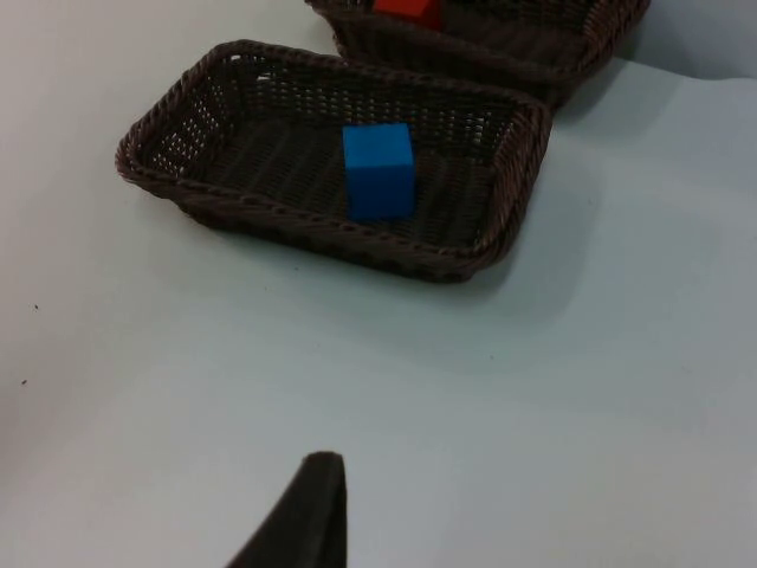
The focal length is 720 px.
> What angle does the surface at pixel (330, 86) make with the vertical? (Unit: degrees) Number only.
21
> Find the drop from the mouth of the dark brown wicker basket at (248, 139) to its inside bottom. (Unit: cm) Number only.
5.1
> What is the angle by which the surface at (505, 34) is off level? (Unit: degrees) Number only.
0
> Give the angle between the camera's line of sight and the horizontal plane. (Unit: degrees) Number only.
47
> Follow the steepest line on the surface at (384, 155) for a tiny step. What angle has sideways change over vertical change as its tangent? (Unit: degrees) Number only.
87
